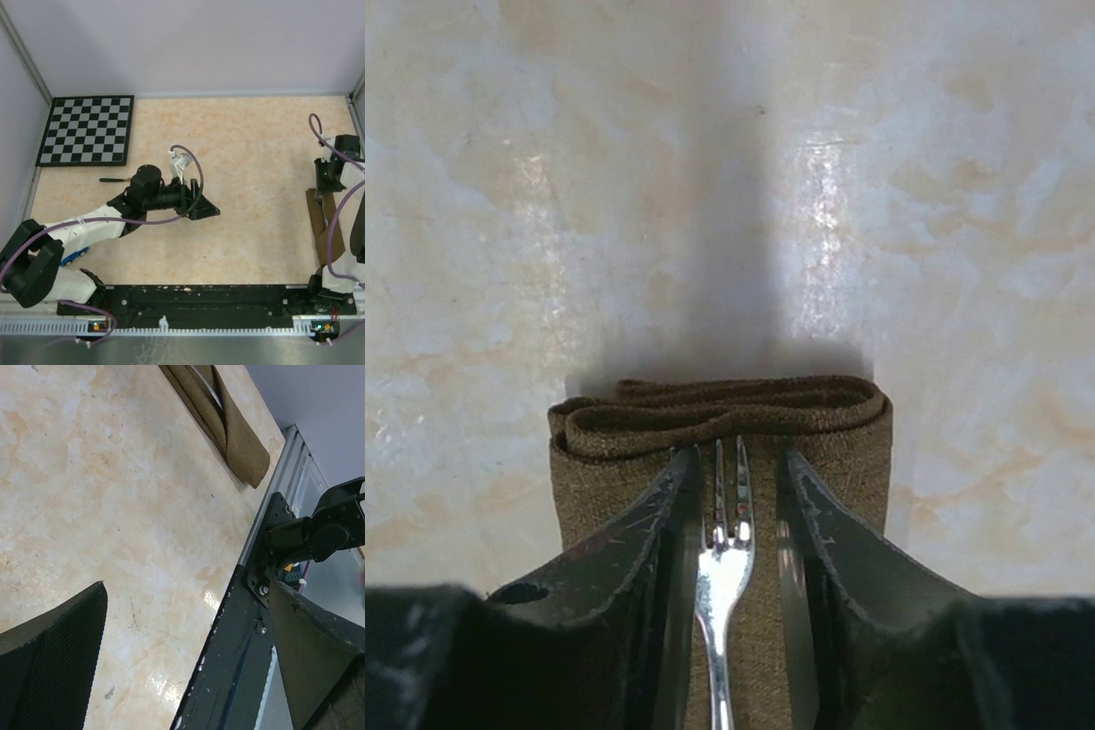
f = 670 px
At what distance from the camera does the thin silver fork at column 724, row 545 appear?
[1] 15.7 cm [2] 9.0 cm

1

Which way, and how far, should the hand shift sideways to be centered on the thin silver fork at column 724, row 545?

Left: 0.4 cm.

